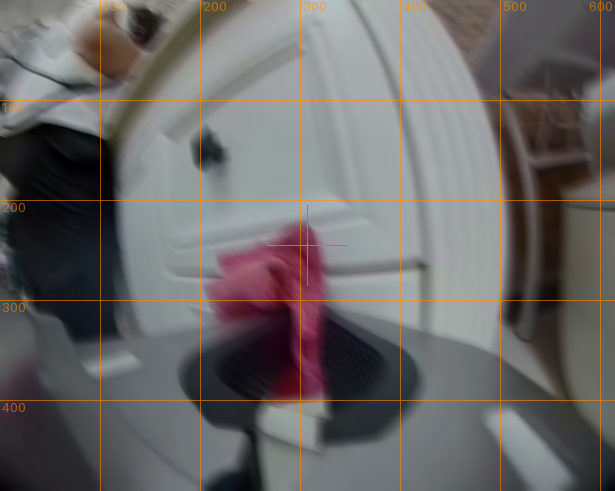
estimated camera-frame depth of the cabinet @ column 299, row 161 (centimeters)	11.4
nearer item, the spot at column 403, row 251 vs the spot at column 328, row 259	spot at column 403, row 251
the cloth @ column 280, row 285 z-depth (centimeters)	10.3
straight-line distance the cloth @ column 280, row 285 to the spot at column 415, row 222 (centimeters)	8.5
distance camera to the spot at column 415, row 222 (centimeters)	9.1
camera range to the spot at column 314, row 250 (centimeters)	10.3
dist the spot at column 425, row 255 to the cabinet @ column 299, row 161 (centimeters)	10.0
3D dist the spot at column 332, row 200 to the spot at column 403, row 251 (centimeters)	5.3
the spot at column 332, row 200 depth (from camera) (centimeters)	11.0
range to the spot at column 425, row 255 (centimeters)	9.2
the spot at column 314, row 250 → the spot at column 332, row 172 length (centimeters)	5.0
